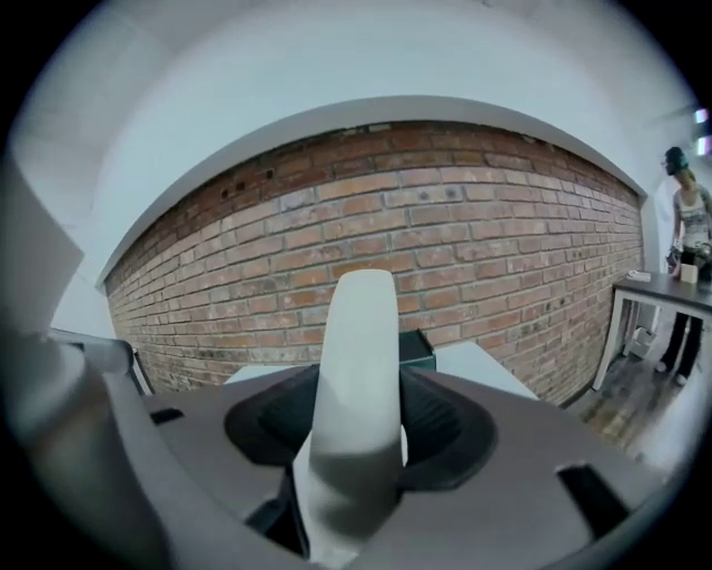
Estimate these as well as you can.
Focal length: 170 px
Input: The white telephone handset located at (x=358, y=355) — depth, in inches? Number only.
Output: 3.5
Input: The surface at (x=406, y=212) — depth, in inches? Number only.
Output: 17.4
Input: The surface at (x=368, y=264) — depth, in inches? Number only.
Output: 18.4
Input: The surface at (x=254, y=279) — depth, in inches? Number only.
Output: 19.7
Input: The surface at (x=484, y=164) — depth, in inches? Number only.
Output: 15.7
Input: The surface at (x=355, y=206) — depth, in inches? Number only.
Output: 17.7
